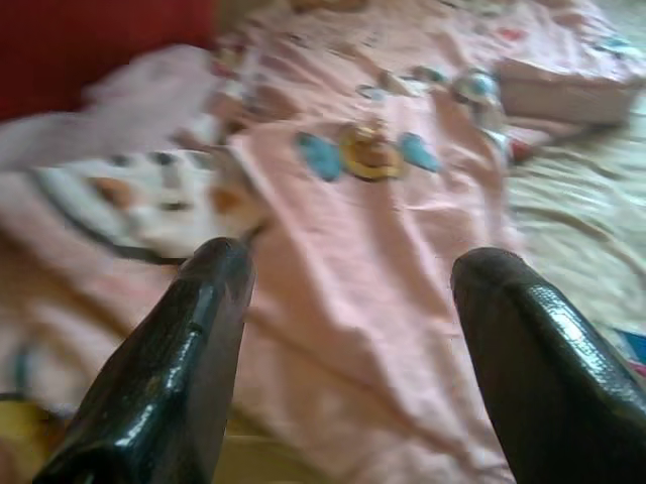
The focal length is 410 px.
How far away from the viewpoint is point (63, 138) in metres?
0.333

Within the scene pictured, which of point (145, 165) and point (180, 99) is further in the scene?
point (180, 99)

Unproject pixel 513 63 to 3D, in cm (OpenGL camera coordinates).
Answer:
(24.2, 22.6, -50.5)

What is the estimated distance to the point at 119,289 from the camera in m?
0.253

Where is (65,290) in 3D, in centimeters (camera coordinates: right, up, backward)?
(-15.5, -3.0, -24.5)

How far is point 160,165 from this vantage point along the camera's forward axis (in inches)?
11.94

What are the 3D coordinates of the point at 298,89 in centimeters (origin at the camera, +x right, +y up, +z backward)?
(-2.9, 19.3, -51.2)

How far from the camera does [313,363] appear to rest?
26.6cm

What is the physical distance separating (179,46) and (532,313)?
56.8 centimetres

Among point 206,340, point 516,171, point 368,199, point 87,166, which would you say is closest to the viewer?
point 206,340

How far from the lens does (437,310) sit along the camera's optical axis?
0.304m

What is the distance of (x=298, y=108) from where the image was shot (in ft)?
1.556

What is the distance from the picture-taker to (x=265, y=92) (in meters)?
0.514

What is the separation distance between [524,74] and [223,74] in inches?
15.17

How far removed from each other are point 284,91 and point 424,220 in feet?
0.879

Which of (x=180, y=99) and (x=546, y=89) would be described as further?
(x=546, y=89)

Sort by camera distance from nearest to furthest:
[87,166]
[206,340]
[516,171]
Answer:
[206,340] < [87,166] < [516,171]

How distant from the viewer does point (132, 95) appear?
38.1 centimetres

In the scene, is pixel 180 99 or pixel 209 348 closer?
pixel 209 348

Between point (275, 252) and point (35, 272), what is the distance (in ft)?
0.489

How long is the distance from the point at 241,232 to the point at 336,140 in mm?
132

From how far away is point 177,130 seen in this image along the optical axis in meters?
0.382

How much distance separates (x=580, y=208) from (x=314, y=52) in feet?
1.416
